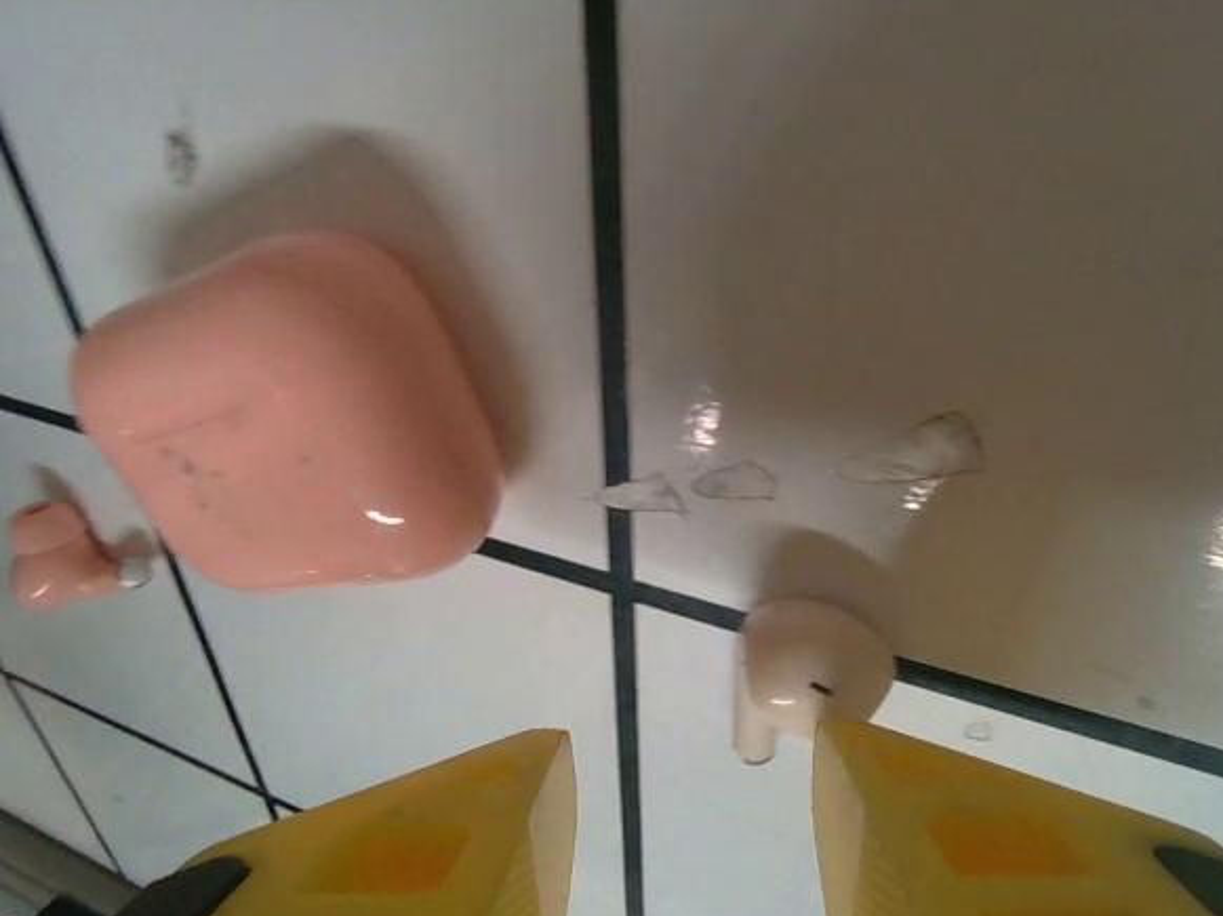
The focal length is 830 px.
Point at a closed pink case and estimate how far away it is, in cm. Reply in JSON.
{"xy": [285, 411], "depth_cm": 9.5}
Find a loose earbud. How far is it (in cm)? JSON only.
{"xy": [811, 668], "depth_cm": 9.7}
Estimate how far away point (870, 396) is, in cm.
8.4
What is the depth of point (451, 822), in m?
0.07
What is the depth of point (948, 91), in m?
0.07
